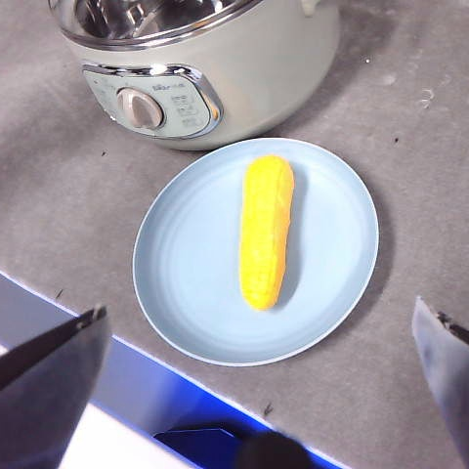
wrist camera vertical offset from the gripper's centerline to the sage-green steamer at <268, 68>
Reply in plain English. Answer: 7 centimetres up in the wrist view.
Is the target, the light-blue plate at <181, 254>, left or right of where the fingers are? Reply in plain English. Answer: Looks like left.
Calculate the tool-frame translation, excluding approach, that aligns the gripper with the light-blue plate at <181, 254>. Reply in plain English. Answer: The gripper should go 7 centimetres left and 8 centimetres down.
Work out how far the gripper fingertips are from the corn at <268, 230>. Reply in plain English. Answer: 21 centimetres.
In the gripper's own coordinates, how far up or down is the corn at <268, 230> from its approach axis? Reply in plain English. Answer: The up/down move of the end effector in its own frame that lines it up with the corn at <268, 230> is 5 centimetres down.
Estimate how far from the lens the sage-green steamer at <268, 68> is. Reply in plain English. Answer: The depth is 35 centimetres.
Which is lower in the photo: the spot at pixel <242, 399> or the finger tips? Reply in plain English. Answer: In the photo, the spot at pixel <242, 399> appears lower than the finger tips.
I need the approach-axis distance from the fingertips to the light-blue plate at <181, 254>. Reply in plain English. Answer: Estimated 24 centimetres.
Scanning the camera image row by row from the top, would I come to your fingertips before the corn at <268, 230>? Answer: No.
